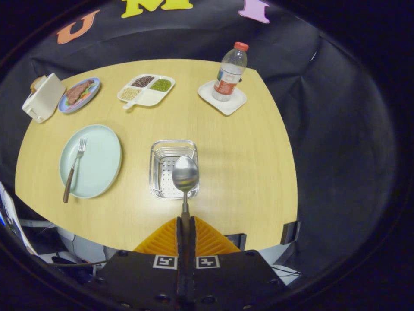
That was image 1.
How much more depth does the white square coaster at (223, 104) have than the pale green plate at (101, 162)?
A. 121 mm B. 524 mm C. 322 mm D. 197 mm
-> A. 121 mm
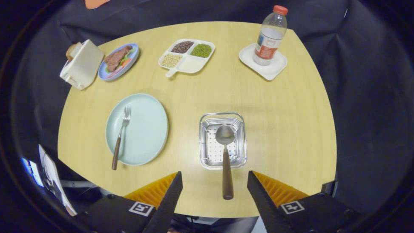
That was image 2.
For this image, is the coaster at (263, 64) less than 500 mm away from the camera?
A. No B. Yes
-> B. Yes
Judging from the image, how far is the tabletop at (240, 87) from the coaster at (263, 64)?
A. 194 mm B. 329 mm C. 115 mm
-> C. 115 mm
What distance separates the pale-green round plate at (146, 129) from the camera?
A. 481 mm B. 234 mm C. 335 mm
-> C. 335 mm
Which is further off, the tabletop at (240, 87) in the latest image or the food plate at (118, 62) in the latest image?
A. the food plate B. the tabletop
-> A. the food plate
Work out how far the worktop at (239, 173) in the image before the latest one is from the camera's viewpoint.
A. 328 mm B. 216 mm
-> A. 328 mm
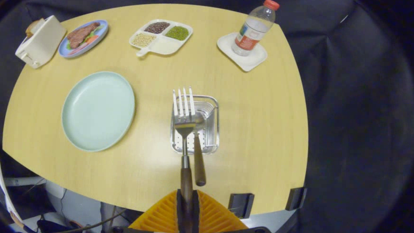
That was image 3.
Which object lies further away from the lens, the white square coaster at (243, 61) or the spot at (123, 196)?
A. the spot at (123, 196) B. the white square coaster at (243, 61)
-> B. the white square coaster at (243, 61)
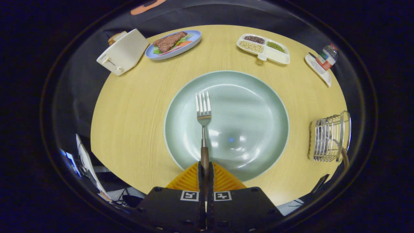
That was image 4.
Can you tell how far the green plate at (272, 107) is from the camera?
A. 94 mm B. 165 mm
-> B. 165 mm
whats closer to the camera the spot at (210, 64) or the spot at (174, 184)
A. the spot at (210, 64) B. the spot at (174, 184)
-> B. the spot at (174, 184)
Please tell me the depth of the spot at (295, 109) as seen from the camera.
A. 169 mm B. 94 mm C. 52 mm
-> A. 169 mm
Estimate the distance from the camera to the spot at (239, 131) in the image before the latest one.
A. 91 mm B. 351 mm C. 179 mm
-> B. 351 mm
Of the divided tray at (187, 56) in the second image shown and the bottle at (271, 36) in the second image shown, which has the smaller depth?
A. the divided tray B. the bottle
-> B. the bottle
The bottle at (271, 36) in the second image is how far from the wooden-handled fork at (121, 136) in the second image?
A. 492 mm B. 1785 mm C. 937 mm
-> A. 492 mm
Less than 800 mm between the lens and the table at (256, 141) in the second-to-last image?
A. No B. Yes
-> B. Yes
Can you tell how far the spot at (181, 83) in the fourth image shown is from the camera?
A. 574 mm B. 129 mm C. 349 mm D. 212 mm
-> D. 212 mm
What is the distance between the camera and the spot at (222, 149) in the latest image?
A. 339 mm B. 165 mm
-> B. 165 mm
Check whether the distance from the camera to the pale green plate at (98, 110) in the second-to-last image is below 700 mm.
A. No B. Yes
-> B. Yes
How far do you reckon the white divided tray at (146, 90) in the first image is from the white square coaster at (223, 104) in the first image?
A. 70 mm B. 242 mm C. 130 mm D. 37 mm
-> B. 242 mm
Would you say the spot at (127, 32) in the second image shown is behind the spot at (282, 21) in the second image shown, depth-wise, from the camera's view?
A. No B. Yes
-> B. Yes
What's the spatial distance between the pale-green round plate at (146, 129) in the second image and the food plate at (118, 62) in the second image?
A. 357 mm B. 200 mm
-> A. 357 mm
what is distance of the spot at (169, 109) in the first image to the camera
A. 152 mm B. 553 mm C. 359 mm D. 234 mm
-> C. 359 mm
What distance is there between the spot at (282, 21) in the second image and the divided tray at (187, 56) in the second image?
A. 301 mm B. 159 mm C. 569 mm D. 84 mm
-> A. 301 mm
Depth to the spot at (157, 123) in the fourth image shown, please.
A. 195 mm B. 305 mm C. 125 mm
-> A. 195 mm
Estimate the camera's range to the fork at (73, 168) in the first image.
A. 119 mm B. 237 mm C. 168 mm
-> B. 237 mm
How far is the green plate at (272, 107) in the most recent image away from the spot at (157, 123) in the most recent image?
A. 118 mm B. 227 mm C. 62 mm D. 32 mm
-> B. 227 mm
